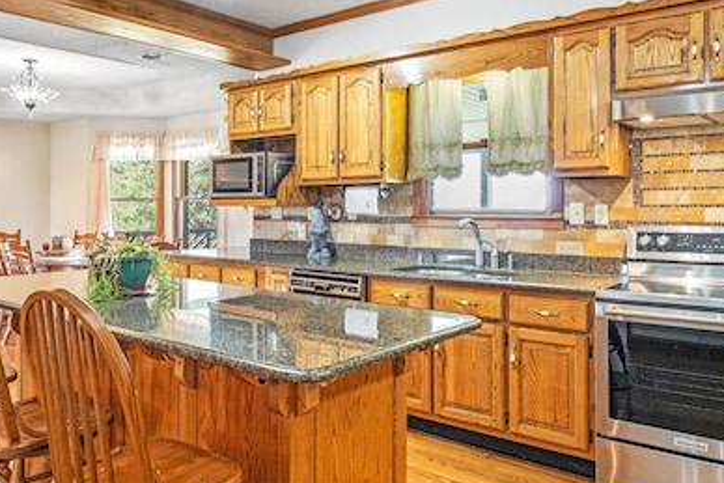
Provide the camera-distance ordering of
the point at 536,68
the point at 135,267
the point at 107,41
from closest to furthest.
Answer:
the point at 135,267
the point at 536,68
the point at 107,41

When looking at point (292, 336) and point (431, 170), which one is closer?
point (292, 336)

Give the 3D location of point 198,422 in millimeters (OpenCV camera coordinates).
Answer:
(-525, 577, 2085)

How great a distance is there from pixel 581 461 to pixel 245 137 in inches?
123

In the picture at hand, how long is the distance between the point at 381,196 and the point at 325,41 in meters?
1.17

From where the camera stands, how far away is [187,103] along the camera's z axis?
22.2 ft

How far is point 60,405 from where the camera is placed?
1550mm

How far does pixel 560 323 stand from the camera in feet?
9.88

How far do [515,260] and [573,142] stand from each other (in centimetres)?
82

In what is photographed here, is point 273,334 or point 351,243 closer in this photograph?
point 273,334

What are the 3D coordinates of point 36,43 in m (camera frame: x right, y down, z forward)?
(-2.11, -1.28, 4.09)

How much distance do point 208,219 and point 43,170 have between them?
256 cm

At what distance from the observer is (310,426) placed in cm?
188

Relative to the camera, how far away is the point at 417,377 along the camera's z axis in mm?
3528

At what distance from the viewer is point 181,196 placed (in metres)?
7.57

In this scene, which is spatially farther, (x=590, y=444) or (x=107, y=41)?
(x=107, y=41)

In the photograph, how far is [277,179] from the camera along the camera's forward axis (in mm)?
4548

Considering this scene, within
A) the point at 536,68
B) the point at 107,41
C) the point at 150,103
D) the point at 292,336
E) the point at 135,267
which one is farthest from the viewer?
the point at 150,103

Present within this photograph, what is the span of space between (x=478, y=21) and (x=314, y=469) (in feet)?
9.24

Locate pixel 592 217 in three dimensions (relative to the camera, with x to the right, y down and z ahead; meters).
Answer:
(1.23, -0.13, 3.49)

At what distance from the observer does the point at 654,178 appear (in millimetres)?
3275

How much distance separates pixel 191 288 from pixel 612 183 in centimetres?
220

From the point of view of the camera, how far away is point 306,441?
6.13 ft
